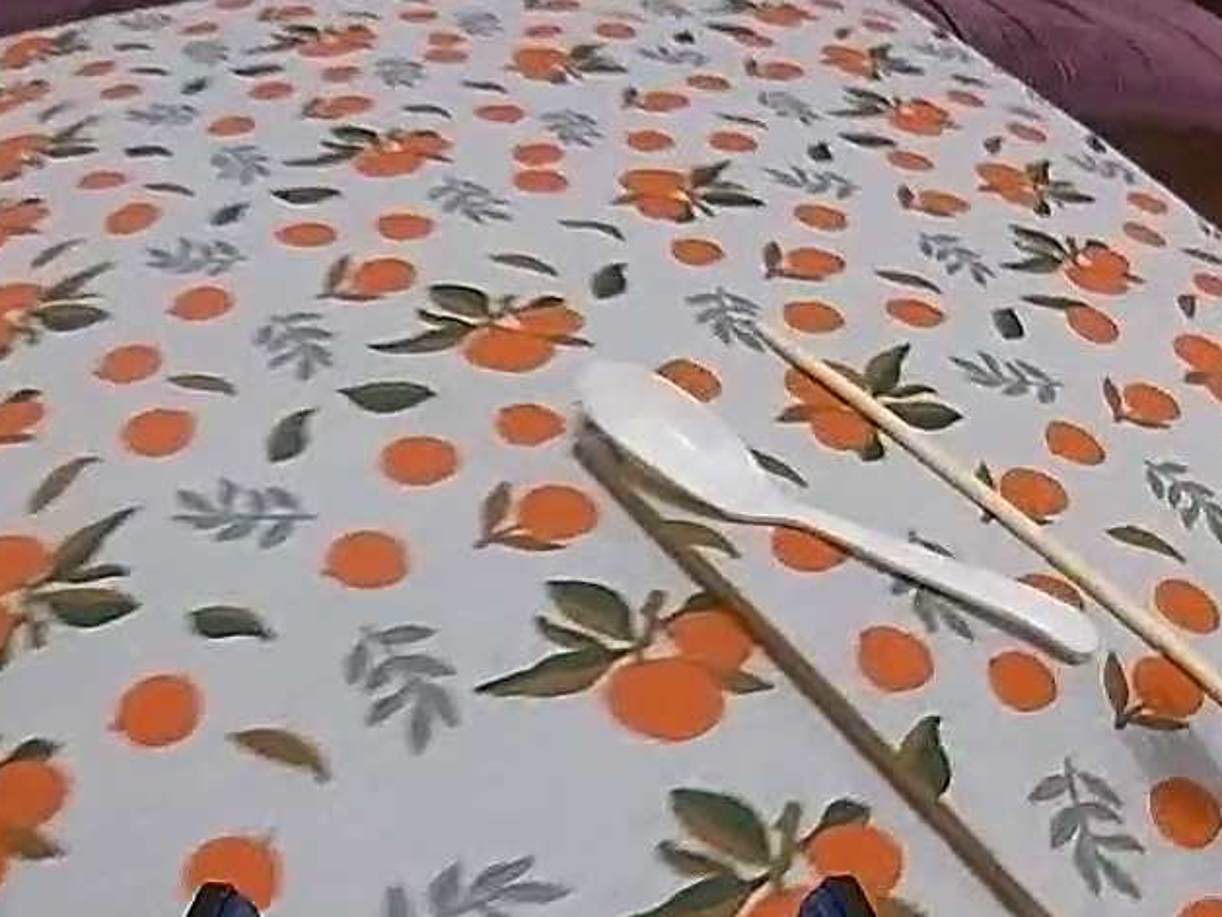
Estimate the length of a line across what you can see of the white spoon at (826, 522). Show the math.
Actual size ≈ 15.1 cm
Edge pixels: (581, 385), (1075, 661)
Apparent size = √((1075 - 581)² + (661 - 385)²) = 566 px
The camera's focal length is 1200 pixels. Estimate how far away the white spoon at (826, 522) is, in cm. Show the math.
Distance = focal length · actual size / apparent size = 1200 · 15.1 / 566 = 32.0 cm
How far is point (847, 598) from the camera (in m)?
0.30
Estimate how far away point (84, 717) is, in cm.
26.5
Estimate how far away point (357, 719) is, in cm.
26.8
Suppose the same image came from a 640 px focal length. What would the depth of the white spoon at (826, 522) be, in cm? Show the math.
Distance = focal length · actual size / apparent size = 640 · 15.1 / 566 = 17.1 cm
